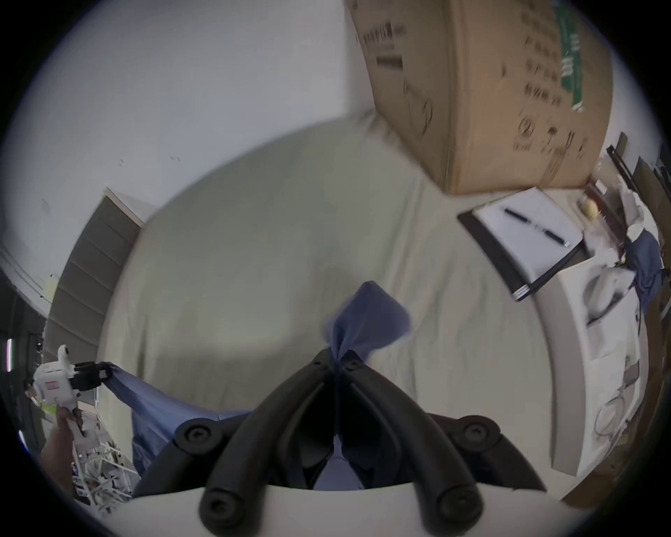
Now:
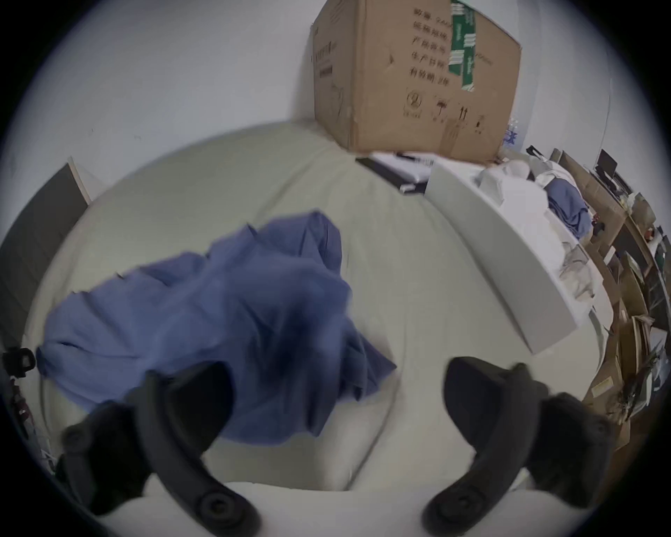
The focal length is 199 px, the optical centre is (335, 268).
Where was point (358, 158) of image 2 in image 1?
[459, 214]
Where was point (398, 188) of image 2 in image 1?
[511, 291]
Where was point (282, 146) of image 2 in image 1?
[357, 180]
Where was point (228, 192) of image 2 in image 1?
[312, 288]
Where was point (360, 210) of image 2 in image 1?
[471, 342]
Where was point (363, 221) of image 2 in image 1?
[472, 360]
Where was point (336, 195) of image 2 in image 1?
[446, 311]
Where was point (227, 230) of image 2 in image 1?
hidden
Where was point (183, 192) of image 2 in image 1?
[250, 267]
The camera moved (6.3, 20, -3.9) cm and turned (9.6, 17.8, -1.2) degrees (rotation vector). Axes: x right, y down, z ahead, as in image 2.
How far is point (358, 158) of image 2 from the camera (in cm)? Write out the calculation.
Same point in image 1: (459, 214)
Lens distortion: too large to triangulate
Depth ≈ 37.5 cm
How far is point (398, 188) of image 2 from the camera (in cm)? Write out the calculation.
Same point in image 1: (511, 291)
Lens distortion: too large to triangulate
Depth ≈ 29.1 cm
